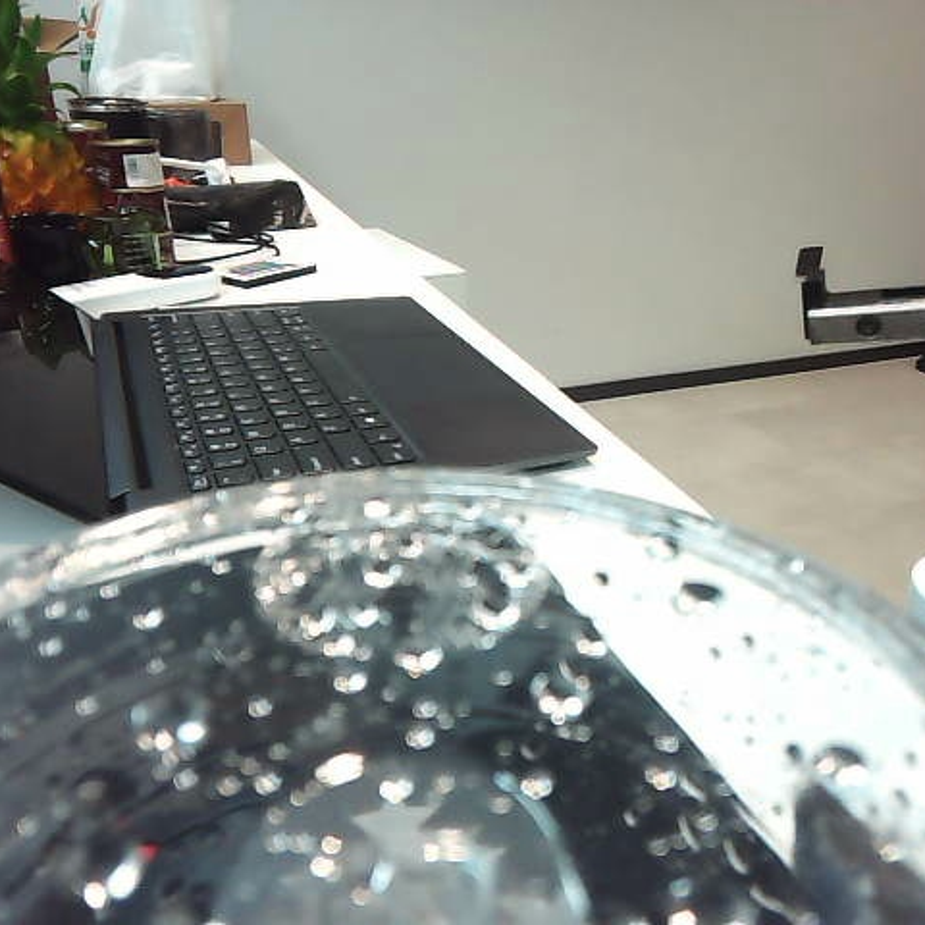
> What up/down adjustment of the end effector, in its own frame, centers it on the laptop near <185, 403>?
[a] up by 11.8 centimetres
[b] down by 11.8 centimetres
[b] down by 11.8 centimetres
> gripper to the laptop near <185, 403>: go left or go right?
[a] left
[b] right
[a] left
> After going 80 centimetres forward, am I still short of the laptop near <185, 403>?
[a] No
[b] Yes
[a] No
